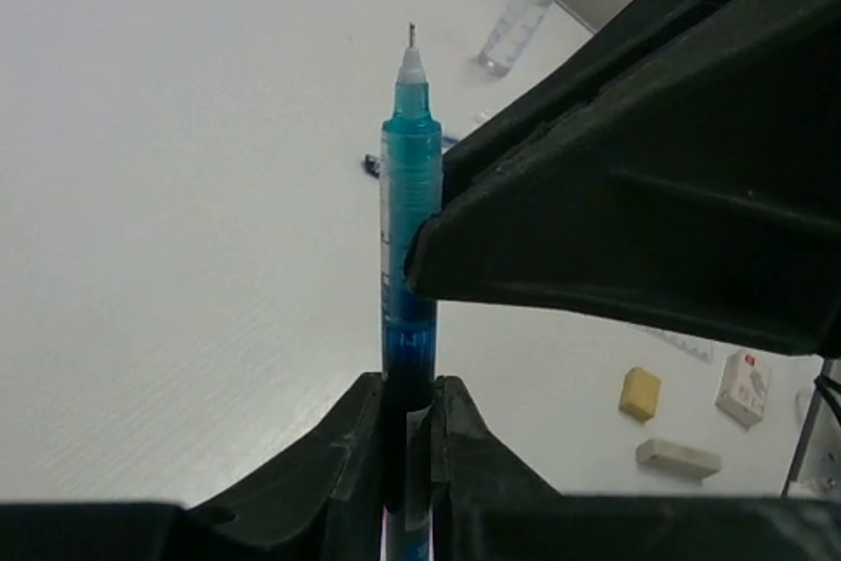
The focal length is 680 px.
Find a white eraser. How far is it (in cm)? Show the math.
Location: (661, 454)
Edge pixels: (637, 448), (721, 470)
Apparent span = sqrt((721 - 637)^2 + (470 - 448)^2) = 87 px
Physical span ≈ 5.8 cm
Distance = focal length * physical span / apparent span = 680 * 5.8 / 87 = 45.3 cm
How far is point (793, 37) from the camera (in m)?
0.09
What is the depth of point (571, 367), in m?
0.47
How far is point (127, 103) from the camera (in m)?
0.43
